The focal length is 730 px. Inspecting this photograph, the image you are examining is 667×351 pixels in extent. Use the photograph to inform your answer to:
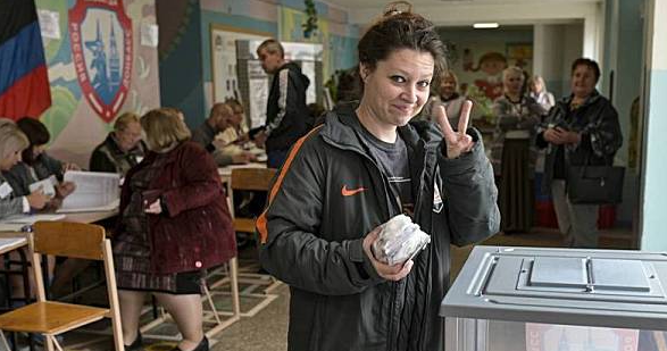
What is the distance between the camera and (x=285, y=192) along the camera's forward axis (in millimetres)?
1486

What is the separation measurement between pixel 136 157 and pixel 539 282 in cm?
407

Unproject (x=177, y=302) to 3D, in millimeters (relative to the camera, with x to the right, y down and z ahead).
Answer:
(-761, 622, 3565)

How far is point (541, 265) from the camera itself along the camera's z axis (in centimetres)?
137

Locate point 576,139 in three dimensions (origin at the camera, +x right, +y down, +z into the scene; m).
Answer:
(1.51, -0.23, 4.56)

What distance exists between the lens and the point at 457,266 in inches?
90.3

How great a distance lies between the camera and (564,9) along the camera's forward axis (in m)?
10.9

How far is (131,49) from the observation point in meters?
5.98

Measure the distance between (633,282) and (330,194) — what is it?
23.4 inches

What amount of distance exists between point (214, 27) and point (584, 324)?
258 inches

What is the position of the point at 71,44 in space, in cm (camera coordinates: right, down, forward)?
(-187, -93, 518)

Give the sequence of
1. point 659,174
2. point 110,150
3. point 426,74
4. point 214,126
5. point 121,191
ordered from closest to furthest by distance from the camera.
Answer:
point 426,74, point 659,174, point 121,191, point 110,150, point 214,126

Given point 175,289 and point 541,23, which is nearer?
point 175,289

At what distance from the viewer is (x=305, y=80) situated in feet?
17.2

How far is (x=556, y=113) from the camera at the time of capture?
4768 mm

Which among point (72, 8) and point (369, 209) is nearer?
point (369, 209)

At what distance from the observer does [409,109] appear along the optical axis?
4.92 feet

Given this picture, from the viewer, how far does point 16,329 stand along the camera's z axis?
9.46 feet

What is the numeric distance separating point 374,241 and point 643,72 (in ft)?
8.92

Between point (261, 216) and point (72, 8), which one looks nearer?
point (261, 216)

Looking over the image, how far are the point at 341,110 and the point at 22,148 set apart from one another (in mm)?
2868

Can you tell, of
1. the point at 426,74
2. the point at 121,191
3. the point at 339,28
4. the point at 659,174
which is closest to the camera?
the point at 426,74

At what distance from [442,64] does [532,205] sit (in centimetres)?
494
